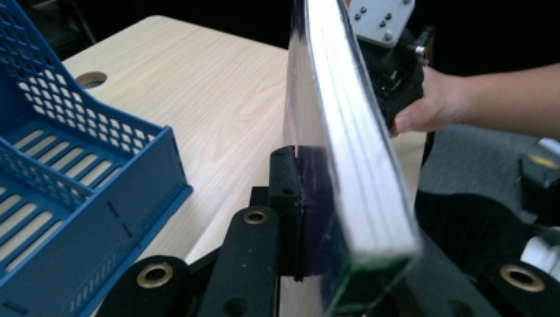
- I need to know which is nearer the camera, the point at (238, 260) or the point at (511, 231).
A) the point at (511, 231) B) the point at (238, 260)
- B) the point at (238, 260)
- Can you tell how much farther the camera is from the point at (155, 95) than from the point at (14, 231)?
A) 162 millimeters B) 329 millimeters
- A) 162 millimeters
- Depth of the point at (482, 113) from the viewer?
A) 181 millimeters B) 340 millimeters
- B) 340 millimeters
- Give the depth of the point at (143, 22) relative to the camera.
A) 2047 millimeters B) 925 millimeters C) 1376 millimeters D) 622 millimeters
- D) 622 millimeters
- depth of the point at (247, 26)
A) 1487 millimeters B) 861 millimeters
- A) 1487 millimeters
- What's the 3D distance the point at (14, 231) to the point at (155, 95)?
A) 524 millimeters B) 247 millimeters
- B) 247 millimeters
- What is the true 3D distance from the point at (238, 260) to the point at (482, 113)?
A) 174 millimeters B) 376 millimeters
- B) 376 millimeters
